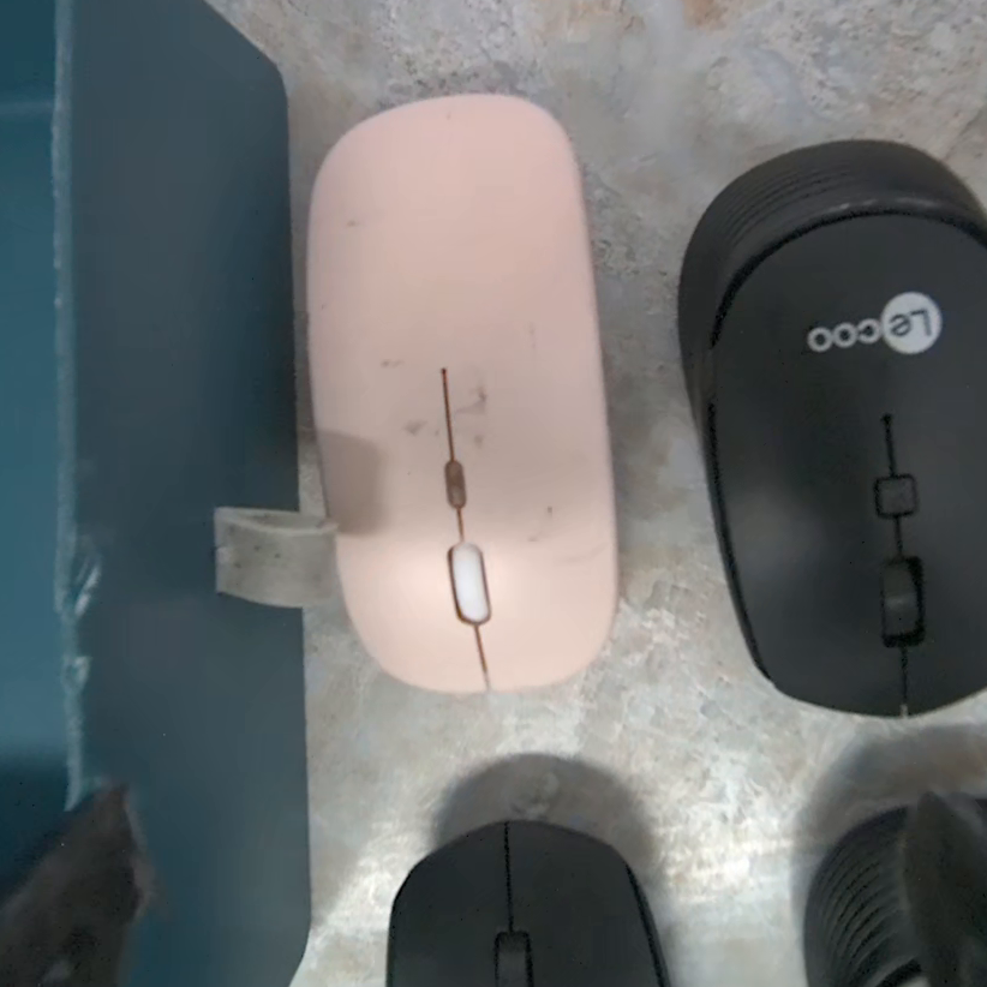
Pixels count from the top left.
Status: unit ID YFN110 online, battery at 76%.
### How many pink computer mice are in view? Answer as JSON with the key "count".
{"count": 1}

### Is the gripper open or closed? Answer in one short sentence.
The gripper is open.

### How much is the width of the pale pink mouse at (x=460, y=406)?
about 57mm

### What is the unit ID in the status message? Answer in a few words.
Unit ID YFN110

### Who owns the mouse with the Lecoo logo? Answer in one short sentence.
I can't tell from the photo who owns it.

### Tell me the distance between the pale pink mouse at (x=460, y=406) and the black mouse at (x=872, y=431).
about 72mm

